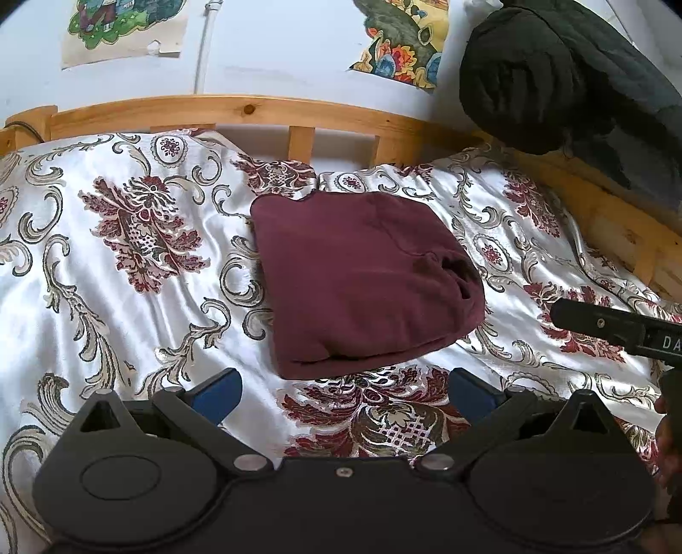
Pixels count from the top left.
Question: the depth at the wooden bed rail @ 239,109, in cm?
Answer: Close to 46.4 centimetres.

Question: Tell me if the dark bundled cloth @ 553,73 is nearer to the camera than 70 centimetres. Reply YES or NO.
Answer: YES.

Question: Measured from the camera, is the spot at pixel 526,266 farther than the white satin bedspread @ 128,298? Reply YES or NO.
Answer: YES.

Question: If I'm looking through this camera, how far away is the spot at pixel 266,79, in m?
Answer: Estimated at 0.500 metres.

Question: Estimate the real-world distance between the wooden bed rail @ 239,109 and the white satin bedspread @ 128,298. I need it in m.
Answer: They're about 0.398 metres apart.

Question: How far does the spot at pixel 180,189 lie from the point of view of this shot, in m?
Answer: Estimated at 0.376 metres.

